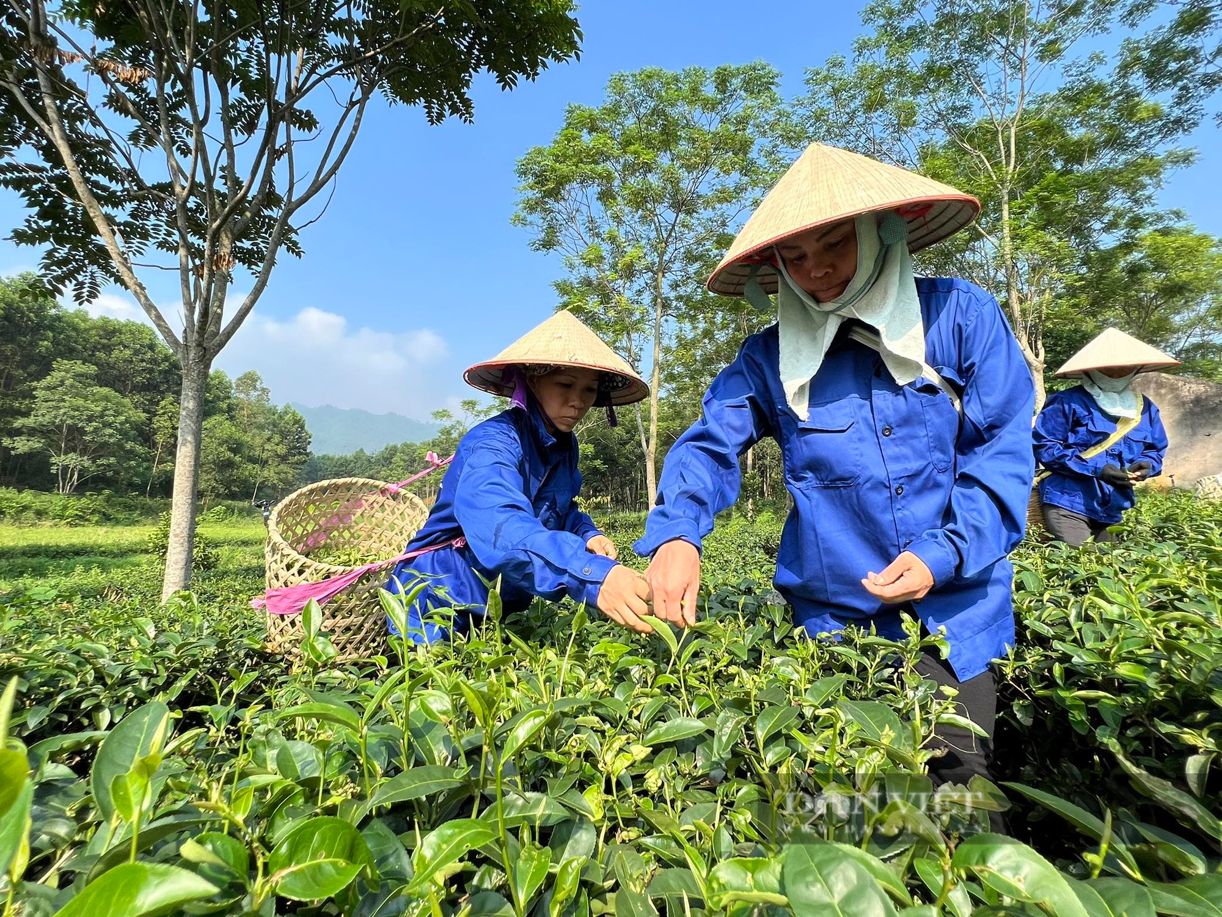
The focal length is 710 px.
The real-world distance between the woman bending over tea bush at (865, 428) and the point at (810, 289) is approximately ten inches.
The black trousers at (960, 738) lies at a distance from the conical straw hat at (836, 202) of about thirty-two inches.
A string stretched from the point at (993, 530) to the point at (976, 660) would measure eight inches.
